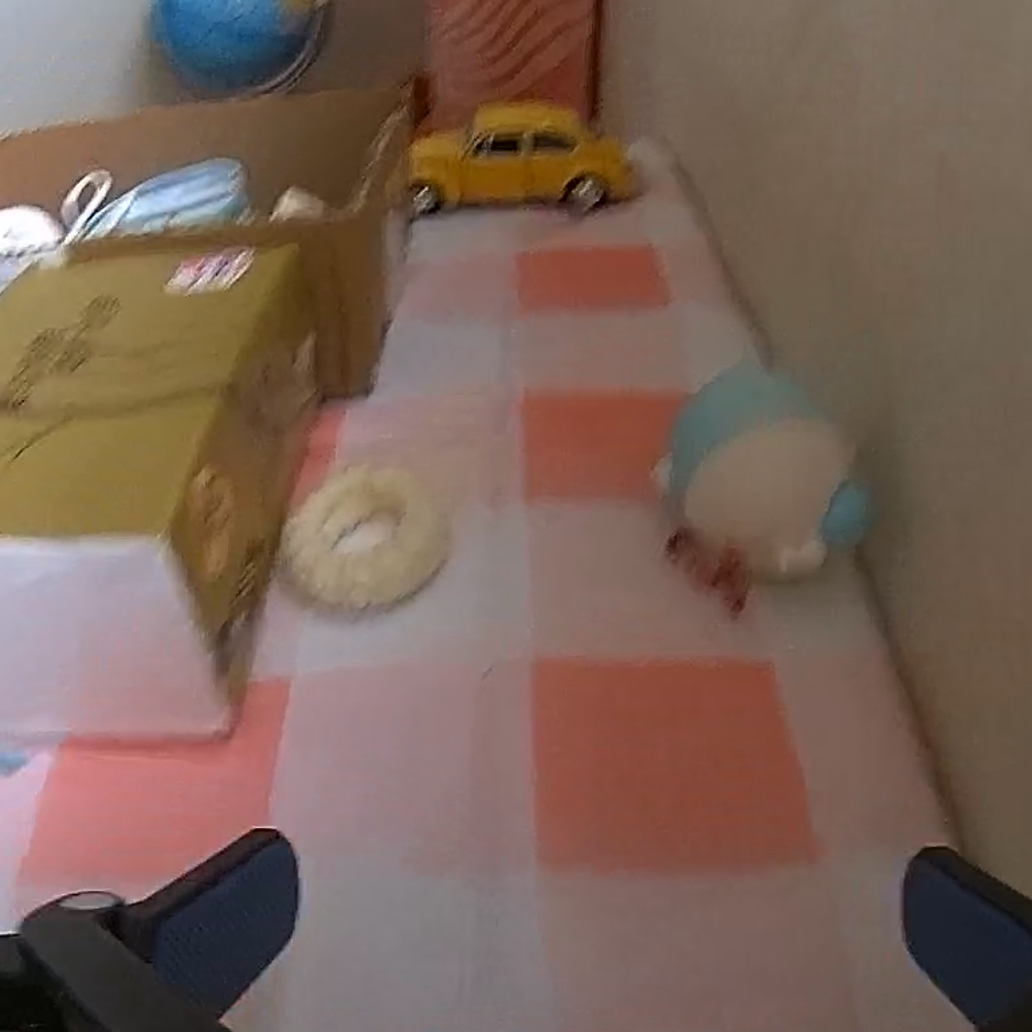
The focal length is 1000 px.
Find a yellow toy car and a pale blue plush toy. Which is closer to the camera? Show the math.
Yellow toy car: pixel (520, 153), depth ≈ 41.2 cm
Pale blue plush toy: pixel (758, 475), depth ≈ 22.9 cm
Compare the depths: 22.9 < 41.2
Answer: pale blue plush toy
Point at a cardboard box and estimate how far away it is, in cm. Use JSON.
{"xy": [58, 536], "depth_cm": 16.7}
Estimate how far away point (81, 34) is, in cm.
99.8
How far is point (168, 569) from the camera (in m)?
0.17
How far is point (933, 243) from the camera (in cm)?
20.6
